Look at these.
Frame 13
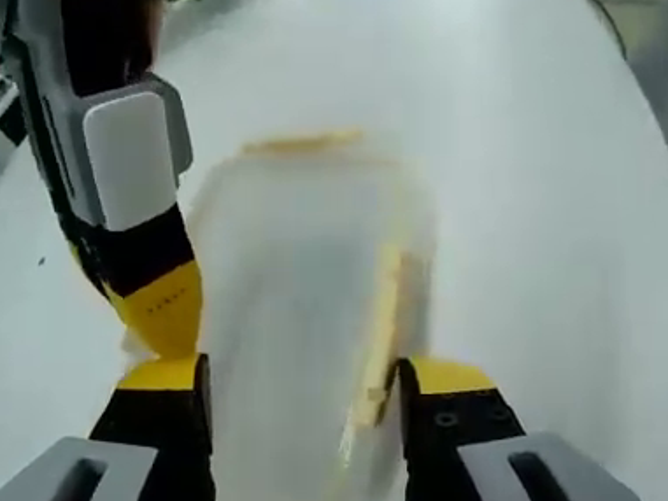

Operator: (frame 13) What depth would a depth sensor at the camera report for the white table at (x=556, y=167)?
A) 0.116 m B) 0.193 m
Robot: B)
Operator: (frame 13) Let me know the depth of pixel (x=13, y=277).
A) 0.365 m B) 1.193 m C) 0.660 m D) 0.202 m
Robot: A)
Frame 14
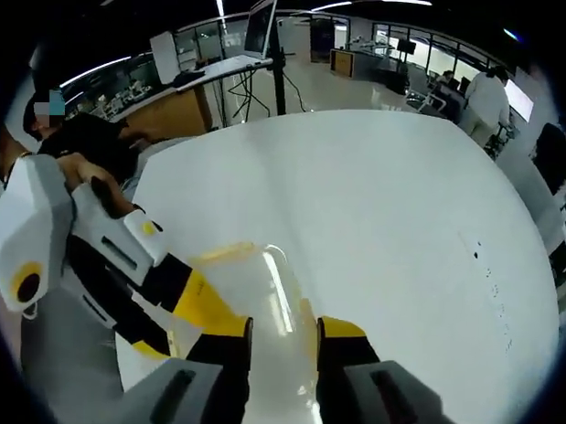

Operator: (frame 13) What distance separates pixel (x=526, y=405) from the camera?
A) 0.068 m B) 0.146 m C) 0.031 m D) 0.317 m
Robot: B)
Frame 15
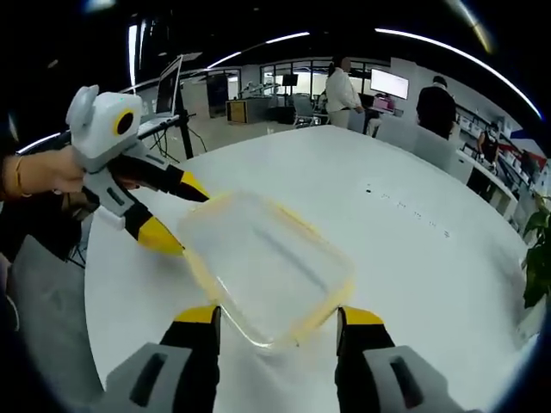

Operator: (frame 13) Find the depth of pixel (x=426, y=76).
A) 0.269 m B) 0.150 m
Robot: A)
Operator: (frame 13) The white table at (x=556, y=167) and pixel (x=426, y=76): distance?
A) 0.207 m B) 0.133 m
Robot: B)
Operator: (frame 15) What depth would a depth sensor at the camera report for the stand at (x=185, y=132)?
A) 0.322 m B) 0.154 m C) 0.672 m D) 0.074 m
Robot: C)
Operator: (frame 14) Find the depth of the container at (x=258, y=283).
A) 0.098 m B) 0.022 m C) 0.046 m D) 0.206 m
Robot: D)
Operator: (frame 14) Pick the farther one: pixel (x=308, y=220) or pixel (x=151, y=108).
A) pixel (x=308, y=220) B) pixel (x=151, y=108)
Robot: B)
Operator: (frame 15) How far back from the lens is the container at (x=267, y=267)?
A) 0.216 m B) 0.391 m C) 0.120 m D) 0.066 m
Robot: A)
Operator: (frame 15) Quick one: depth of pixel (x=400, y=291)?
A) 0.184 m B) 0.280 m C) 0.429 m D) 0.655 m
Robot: A)
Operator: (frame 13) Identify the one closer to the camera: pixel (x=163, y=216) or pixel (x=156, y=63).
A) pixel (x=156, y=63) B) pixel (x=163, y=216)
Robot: B)
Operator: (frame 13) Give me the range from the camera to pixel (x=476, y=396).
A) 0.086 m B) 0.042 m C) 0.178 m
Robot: A)
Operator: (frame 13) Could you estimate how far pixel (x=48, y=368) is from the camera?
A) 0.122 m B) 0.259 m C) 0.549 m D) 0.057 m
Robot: B)
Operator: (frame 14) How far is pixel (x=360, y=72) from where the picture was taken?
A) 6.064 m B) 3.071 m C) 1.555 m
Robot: B)
